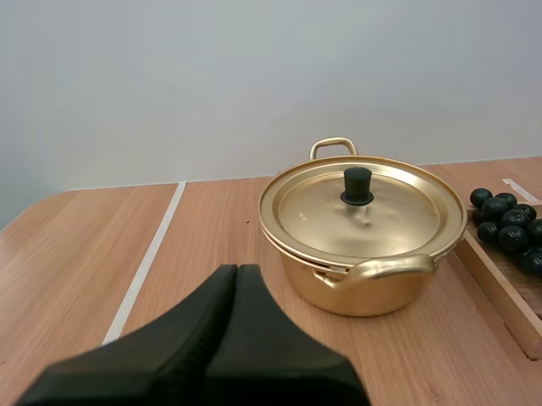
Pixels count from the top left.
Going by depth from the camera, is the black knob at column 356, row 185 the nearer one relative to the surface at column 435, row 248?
no
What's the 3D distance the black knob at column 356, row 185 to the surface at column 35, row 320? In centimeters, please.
30 centimetres
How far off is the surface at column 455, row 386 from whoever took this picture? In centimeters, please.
22 centimetres
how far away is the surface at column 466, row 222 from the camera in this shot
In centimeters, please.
25 centimetres
